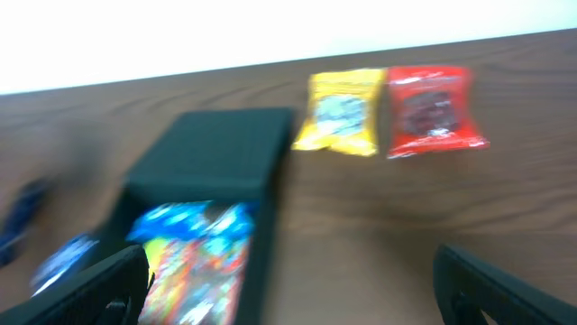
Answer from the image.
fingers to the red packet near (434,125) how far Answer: 0.374 metres
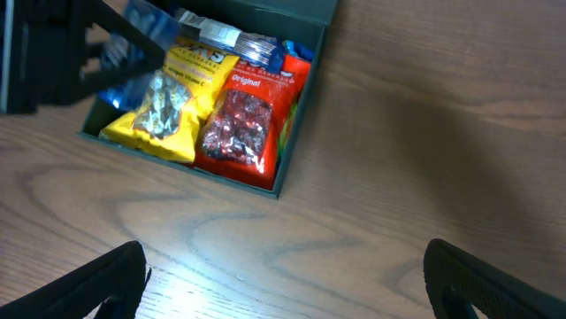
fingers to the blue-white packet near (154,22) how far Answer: 0.201 metres
